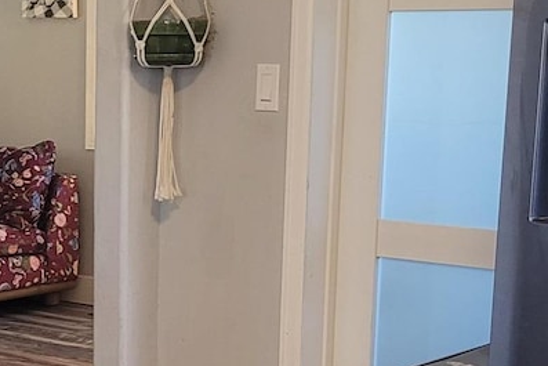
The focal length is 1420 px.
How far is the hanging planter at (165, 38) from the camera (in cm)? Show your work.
Edges: (130, 38), (210, 38)
True size: about 19.6 cm
Apparent size = 210 - 130 = 80 px
Distance = focal length * true size / apparent size = 1420 * 19.6 / 80 = 347.9 cm
